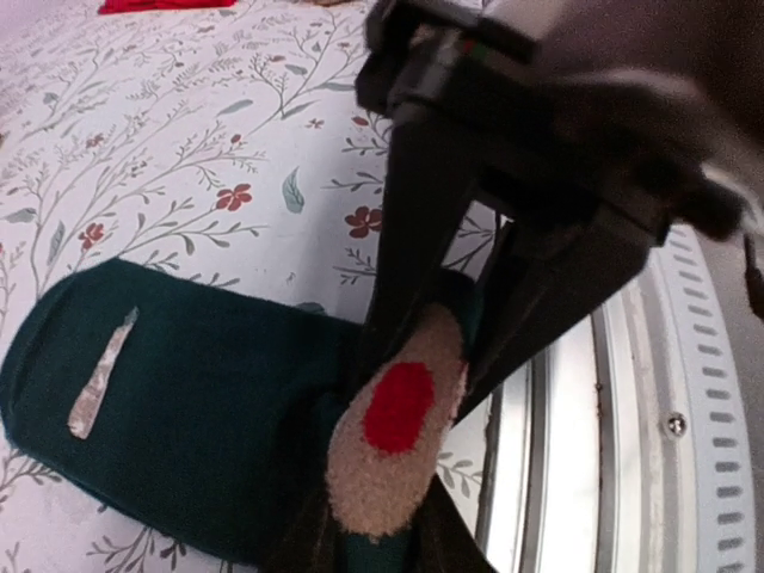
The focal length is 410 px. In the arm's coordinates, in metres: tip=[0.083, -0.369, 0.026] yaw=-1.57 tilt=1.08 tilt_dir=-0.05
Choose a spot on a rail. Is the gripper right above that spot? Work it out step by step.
Rail: pixel (645, 395)
Where the gripper would land: (379, 486)
Error right in the image ≈ 0.107 m
Error up in the image ≈ 0.028 m
Image right, in the arm's axes = (cos(yaw), sin(yaw)) = (cos(-1.57), sin(-1.57)) = (0.001, -1.000)
Image up, in the arm's axes = (-sin(yaw), cos(yaw)) = (1.000, 0.001)
Move = error right · image right + error up · image up = 0.107 · (0.001, -1.000) + 0.028 · (1.000, 0.001) = (0.028, -0.107) m
Goal = tip + move = (0.083, -0.369) + (0.028, -0.107) = (0.111, -0.476) m
Length of the move = √(0.028² + (-0.107)²) = 0.111 m
Lined up (within 0.02 m)? 0.111 ≥ 0.02, so no
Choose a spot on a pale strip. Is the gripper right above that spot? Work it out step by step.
Pale strip: pixel (102, 371)
Where the gripper would land: (379, 486)
Error right in the image ≈ -0.098 m
Error up in the image ≈ 0.031 m
Image right, in the arm's axes = (cos(yaw), sin(yaw)) = (cos(-1.57), sin(-1.57)) = (0.001, -1.000)
Image up, in the arm's axes = (-sin(yaw), cos(yaw)) = (1.000, 0.001)
Move = error right · image right + error up · image up = -0.098 · (0.001, -1.000) + 0.031 · (1.000, 0.001) = (0.031, 0.098) m
Goal = tip + move = (0.083, -0.369) + (0.031, 0.098) = (0.114, -0.271) m
Length of the move = √(0.031² + 0.098²) = 0.103 m
Lined up (within 0.02 m)? 0.103 ≥ 0.02, so no
